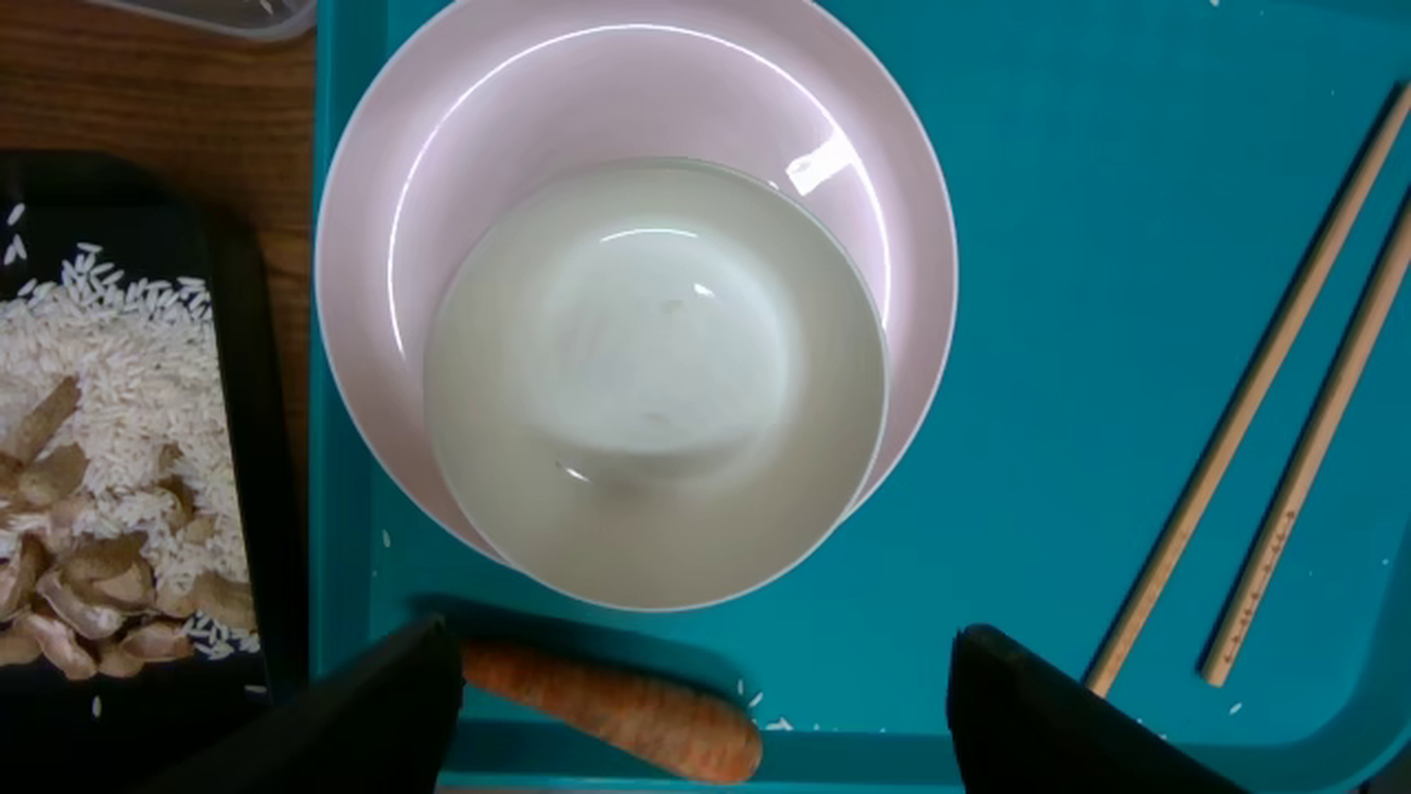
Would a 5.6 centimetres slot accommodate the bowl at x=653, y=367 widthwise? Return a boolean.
false
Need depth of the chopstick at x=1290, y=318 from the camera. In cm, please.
about 25.4 centimetres
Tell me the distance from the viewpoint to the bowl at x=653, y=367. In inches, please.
about 9.2 inches
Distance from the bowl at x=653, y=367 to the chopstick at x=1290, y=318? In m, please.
about 0.228 metres
